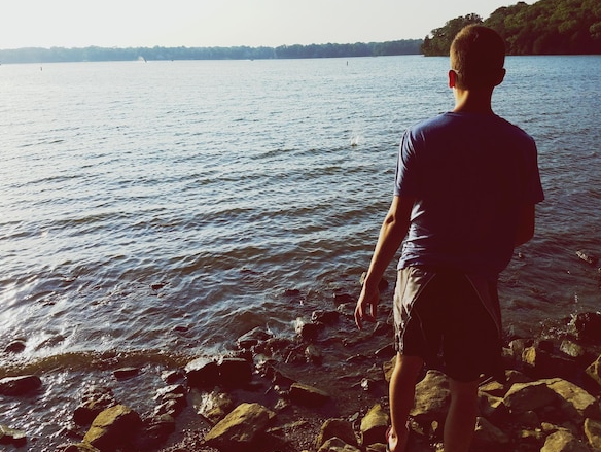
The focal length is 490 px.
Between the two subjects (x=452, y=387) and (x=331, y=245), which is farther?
(x=331, y=245)

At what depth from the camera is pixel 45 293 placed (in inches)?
394

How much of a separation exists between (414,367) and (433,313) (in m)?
0.67

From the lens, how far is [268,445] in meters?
5.48

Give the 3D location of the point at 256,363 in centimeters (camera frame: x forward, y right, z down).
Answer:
(734, -65, 206)

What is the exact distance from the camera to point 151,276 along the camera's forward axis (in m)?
10.7

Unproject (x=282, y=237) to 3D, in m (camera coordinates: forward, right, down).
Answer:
(12.74, -0.47, 0.29)

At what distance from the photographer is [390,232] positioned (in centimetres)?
352

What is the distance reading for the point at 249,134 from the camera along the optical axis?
1121 inches

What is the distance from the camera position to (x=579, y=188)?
15977 millimetres

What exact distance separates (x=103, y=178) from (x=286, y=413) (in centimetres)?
1556

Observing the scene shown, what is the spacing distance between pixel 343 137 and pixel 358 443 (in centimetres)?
2266

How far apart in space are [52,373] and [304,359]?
376 centimetres

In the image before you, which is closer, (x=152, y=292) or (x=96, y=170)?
(x=152, y=292)

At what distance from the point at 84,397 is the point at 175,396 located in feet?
4.18

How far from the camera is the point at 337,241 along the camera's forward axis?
12.3m

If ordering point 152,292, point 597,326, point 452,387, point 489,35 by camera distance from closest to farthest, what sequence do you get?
1. point 489,35
2. point 452,387
3. point 597,326
4. point 152,292

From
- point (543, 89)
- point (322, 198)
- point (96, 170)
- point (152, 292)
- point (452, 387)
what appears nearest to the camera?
point (452, 387)

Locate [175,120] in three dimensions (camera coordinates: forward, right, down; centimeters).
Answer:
(3583, -915, -769)

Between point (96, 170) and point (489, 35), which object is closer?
point (489, 35)

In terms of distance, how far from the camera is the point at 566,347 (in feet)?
23.4

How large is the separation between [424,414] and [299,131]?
25.0m

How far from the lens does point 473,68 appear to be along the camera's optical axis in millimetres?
3130
